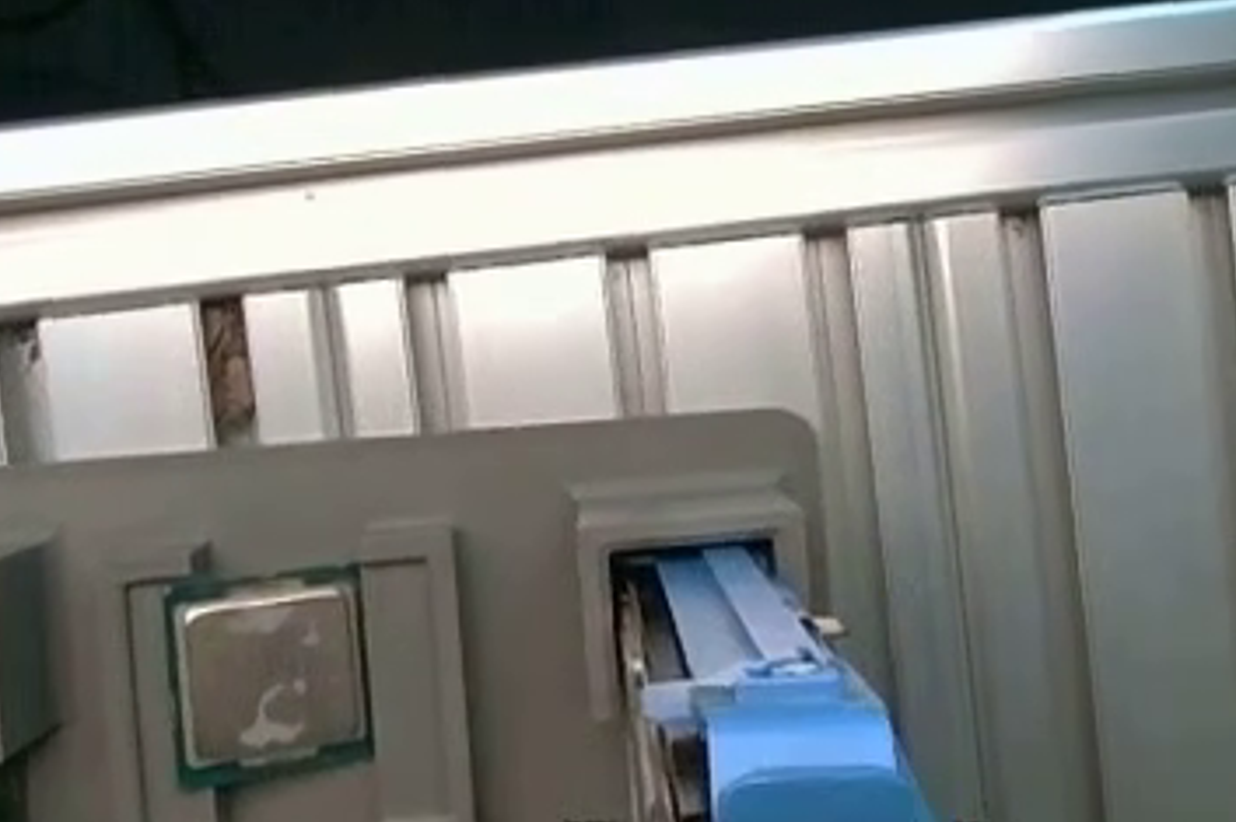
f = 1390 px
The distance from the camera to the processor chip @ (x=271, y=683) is 25.5 cm.
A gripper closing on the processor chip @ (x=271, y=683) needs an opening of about 3.3 cm.
